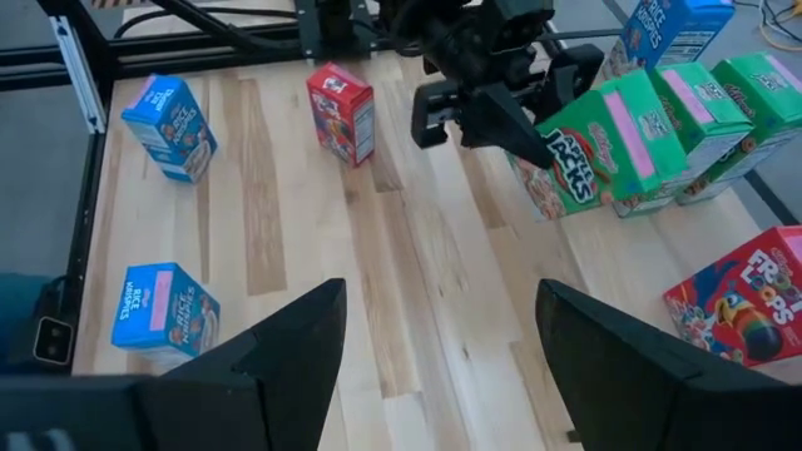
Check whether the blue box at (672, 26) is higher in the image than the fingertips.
Yes.
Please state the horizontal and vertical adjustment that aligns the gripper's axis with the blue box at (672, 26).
It's 23.7 cm right and 10.1 cm up in the gripper's frame.
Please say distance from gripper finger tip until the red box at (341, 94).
Around 42.8 cm, I'd say.
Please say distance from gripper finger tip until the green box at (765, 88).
Around 35.6 cm, I'd say.
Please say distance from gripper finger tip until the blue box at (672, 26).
Around 41.4 cm, I'd say.
